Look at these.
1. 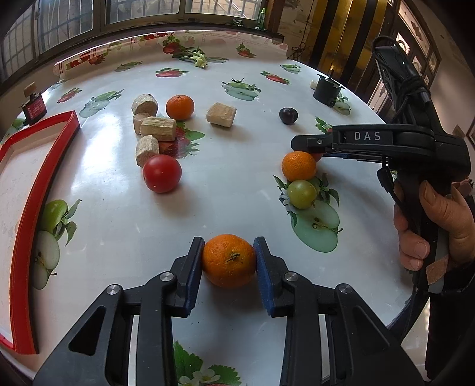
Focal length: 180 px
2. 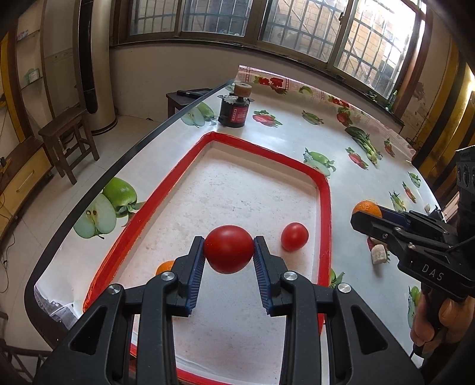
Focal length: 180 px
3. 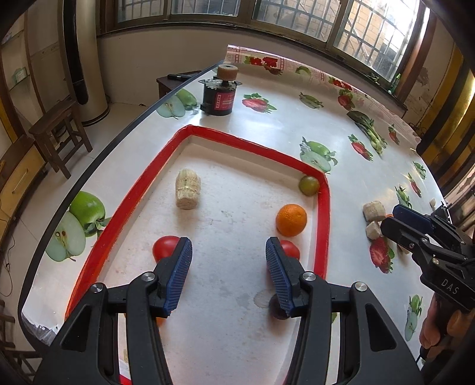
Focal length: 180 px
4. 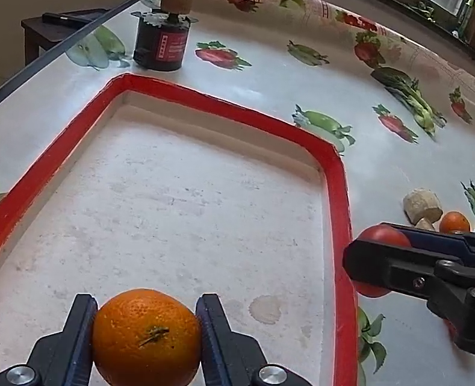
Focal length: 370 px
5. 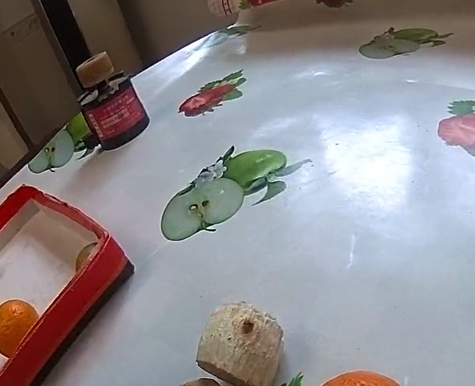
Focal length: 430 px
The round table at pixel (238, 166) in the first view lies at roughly eighteen centimetres from the camera.
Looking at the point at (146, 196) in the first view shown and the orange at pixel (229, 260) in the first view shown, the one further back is the point at (146, 196) in the first view shown.
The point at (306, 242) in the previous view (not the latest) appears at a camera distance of twenty-seven centimetres.
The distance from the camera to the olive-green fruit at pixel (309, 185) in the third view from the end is twenty-two centimetres.
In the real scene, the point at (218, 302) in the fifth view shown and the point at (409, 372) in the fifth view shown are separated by ten centimetres, point to point.
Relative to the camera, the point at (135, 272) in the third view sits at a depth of fifteen centimetres.
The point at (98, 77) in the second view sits one hundred eight centimetres from the camera.
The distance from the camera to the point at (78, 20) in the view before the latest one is one hundred eight centimetres.
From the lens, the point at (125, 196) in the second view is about twenty centimetres away.
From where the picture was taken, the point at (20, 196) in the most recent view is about thirty-seven centimetres away.
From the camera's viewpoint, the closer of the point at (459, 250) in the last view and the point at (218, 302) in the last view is the point at (459, 250) in the last view.
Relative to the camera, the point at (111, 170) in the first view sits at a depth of sixteen centimetres.
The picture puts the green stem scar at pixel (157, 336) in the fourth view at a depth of nine centimetres.
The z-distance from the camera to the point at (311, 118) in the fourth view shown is forty-two centimetres.
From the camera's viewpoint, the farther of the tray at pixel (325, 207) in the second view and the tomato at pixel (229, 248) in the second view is the tray.
